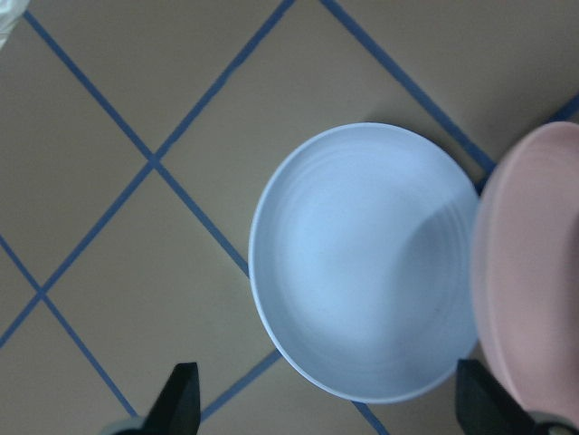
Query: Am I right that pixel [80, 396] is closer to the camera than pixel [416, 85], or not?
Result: no
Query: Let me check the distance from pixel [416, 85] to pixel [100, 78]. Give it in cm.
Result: 33.1 centimeters
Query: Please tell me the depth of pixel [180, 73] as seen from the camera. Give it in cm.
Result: 42.1 centimeters
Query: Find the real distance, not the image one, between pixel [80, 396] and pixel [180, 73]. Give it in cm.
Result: 39.2 centimeters
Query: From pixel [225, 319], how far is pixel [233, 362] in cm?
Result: 4.4 centimeters
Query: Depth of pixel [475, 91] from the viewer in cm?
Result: 33.9 centimeters
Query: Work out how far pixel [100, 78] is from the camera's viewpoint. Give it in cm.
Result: 45.3 centimeters
